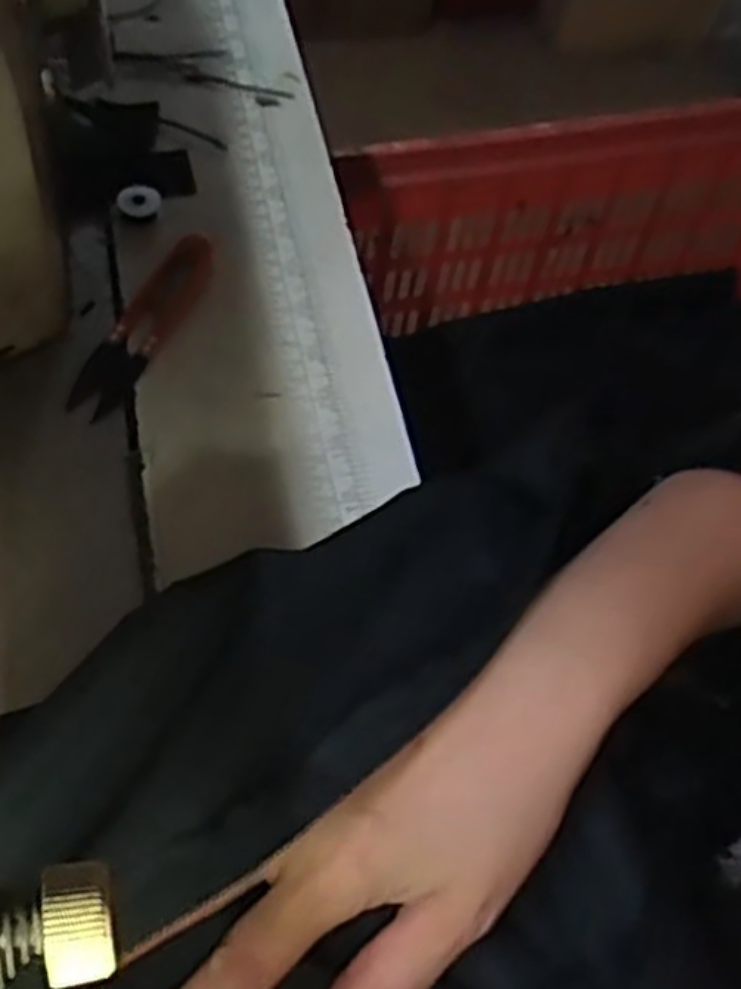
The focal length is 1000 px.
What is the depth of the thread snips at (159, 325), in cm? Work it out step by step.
Endpoints: (203, 236), (69, 411)
Physical size ≈ 9.6 cm
Size in the image = √((203 - 69)² + (411 - 236)²) = 220 px
Distance from the camera = focal length · physical size / size in the image = 1000 · 9.6 / 220 = 43.6 cm
